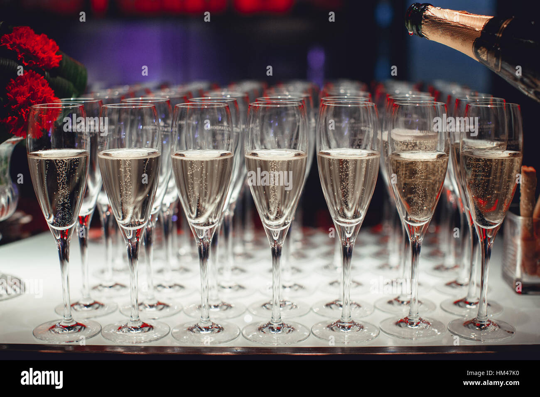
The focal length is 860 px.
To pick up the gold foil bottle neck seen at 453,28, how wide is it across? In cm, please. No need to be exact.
4cm

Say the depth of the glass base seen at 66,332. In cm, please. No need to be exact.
78cm

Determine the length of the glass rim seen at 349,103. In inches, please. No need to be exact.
2in

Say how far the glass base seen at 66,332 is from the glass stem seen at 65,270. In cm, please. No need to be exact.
6cm

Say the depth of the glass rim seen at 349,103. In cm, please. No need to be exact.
77cm

